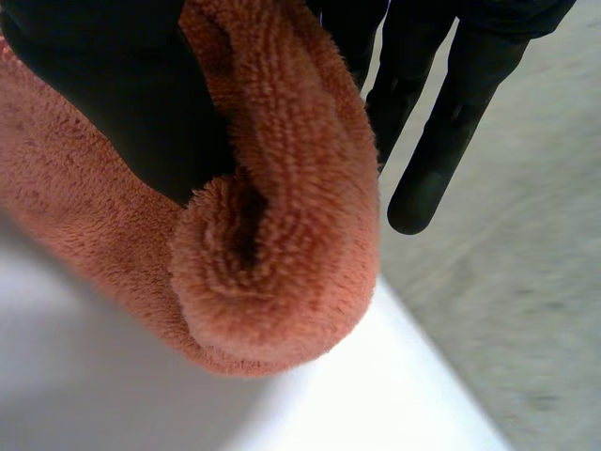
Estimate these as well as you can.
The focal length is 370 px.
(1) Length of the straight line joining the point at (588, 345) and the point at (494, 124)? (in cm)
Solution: 34 cm
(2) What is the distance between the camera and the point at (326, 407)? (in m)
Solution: 0.22 m
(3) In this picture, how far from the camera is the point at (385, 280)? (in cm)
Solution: 62 cm
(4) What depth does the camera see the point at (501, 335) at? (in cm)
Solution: 51 cm
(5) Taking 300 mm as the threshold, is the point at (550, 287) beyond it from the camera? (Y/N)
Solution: Y
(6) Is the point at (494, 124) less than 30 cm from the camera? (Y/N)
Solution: N
